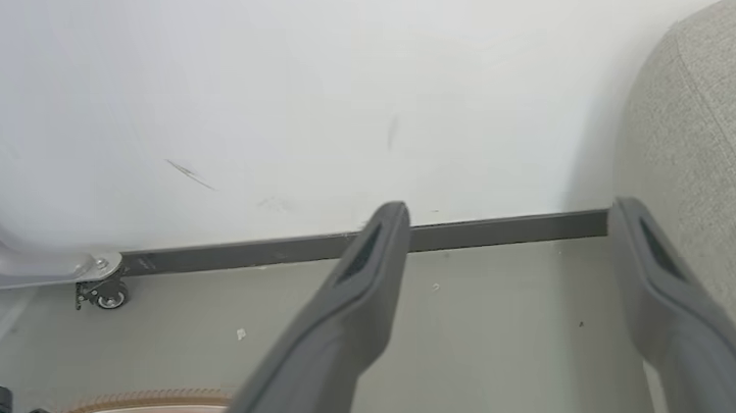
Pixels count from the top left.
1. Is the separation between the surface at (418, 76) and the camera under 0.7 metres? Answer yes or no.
Yes.
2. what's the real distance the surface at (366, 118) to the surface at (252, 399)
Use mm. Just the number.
469
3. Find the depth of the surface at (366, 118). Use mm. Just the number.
526
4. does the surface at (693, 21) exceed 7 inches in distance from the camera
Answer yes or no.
Yes.
